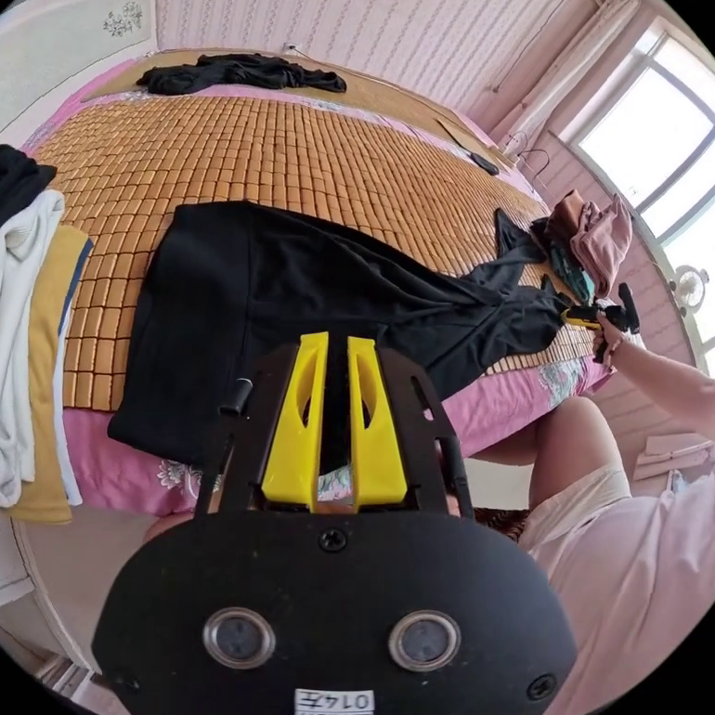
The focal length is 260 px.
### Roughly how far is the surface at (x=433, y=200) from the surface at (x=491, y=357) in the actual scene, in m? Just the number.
0.440

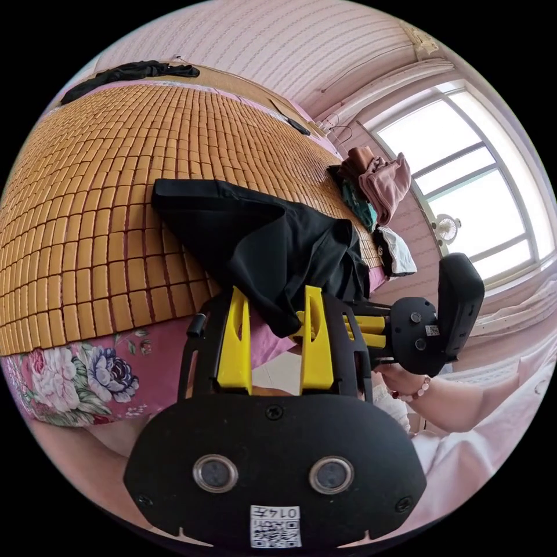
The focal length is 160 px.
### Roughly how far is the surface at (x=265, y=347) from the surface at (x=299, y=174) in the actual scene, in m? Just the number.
0.542

